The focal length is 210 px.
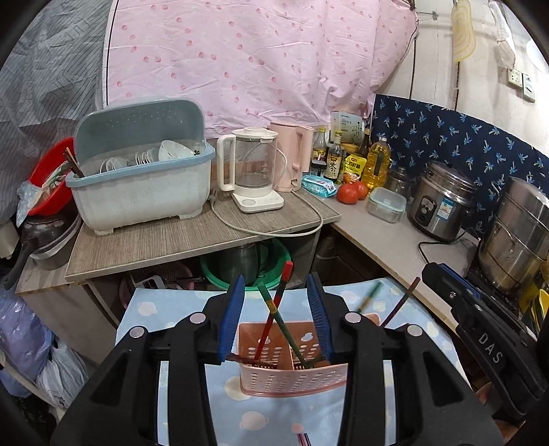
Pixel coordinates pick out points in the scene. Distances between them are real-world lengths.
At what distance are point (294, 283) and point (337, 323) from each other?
80.9cm

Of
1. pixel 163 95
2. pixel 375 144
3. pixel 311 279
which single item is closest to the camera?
pixel 311 279

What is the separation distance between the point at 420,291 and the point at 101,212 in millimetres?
810

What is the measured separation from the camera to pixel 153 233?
0.471m

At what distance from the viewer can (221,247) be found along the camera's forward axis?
47.7 cm

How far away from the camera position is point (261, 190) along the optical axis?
0.631m

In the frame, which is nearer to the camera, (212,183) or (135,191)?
(135,191)

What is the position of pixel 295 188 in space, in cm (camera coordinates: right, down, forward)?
(7.5, -12.7, 76.2)

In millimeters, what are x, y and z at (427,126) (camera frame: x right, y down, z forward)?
(737, -469, 745)

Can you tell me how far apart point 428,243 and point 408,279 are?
0.252 meters

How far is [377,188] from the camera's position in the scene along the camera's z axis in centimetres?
79.4

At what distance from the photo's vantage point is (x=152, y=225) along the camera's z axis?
49.4cm

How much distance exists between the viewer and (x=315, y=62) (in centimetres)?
71.3

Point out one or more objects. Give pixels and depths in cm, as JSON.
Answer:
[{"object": "pink holder", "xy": [292, 377], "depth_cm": 19.6}]

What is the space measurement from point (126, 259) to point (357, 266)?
0.731 metres

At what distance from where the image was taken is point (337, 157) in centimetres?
91.2

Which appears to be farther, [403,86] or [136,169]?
[403,86]

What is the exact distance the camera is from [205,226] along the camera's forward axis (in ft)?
1.720
